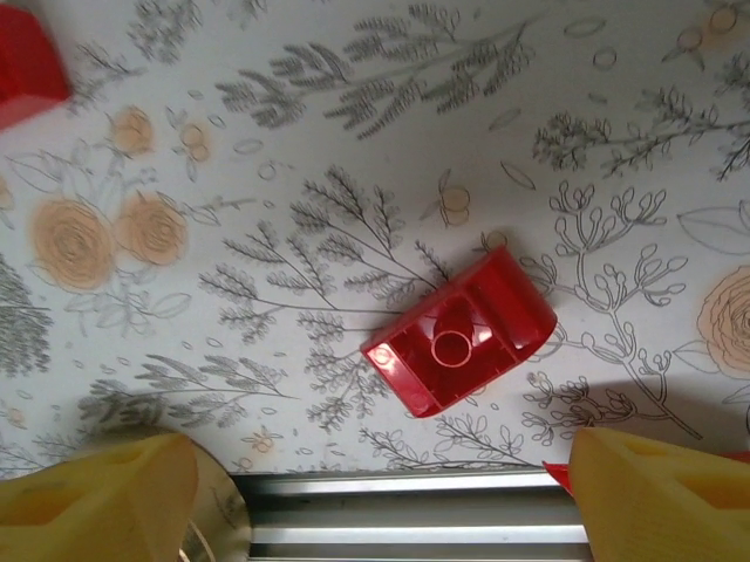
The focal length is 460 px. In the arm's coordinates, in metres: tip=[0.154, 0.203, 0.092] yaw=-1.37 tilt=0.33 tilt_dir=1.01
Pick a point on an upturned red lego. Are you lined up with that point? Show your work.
Upturned red lego: at (459, 334)
Where the gripper would land: (424, 352)
Offset right in the image ≈ 0.011 m
Offset up in the image ≈ 0.008 m
Image right, in the arm's axes = (cos(yaw), sin(yaw)) = (cos(-1.37), sin(-1.37)) = (0.199, -0.980)
Image up, in the arm's axes = (-sin(yaw), cos(yaw)) = (0.980, 0.199)
Move = offset right × image right + offset up × image up = 0.011 × (0.199, -0.980) + 0.008 × (0.980, 0.199) = (0.010, -0.009) m
New position = tip + move = (0.154, 0.203) + (0.010, -0.009) = (0.164, 0.194) m
Length of the move = √(0.010² + (-0.009)²) = 0.013 m
Lined up (within 0.02 m)? 0.013 < 0.02, so yes
